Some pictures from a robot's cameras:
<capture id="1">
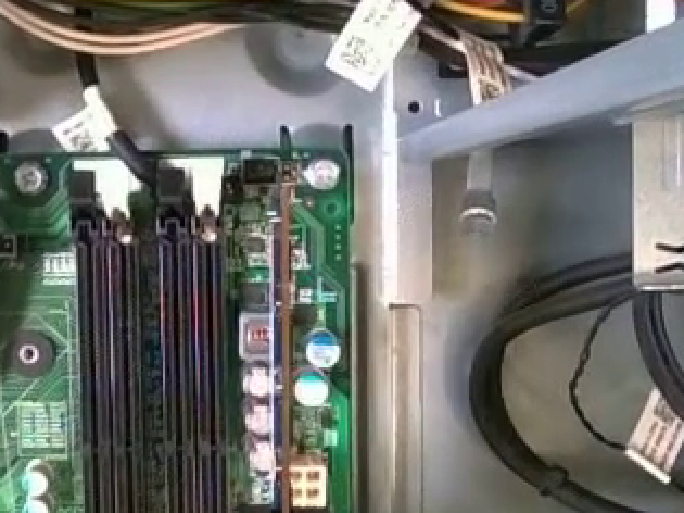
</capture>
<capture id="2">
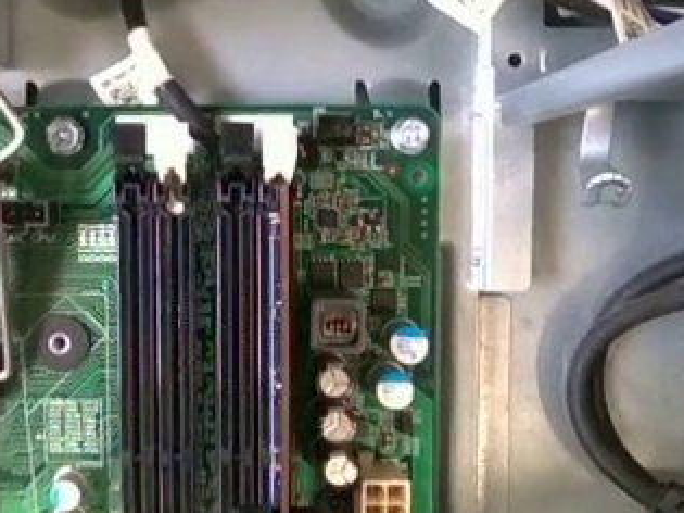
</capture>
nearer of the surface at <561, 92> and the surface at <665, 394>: The surface at <561, 92>
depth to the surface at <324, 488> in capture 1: 20.8 centimetres
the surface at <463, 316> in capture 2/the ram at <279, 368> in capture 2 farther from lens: The surface at <463, 316> in capture 2
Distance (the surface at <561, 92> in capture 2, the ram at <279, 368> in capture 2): 7.2 centimetres
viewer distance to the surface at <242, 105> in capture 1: 22.0 centimetres
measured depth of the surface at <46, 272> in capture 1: 20.4 centimetres
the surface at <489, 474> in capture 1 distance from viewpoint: 24.0 centimetres
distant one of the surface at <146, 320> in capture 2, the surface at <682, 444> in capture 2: The surface at <682, 444> in capture 2
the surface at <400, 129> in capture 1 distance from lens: 22.1 centimetres
